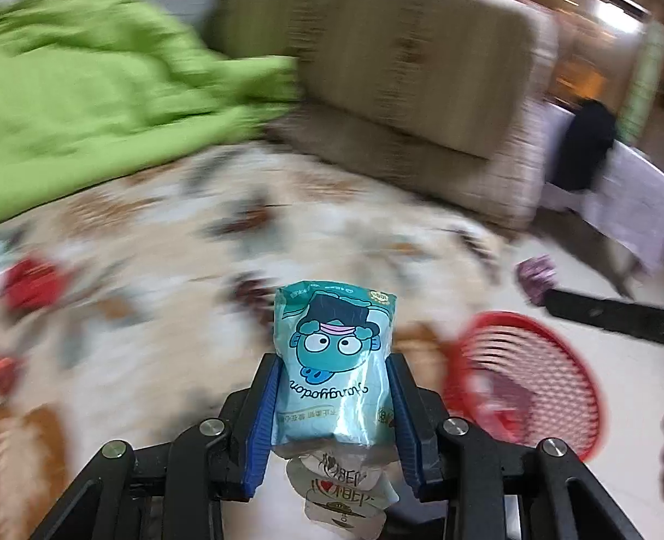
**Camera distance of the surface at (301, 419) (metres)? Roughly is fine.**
0.09 metres

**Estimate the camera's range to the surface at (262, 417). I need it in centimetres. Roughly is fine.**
8 centimetres

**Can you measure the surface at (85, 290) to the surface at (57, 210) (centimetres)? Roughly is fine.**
20 centimetres

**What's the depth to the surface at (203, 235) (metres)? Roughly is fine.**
0.39 metres

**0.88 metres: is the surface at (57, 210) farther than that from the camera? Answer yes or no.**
No

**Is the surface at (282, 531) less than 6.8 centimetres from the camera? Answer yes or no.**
No

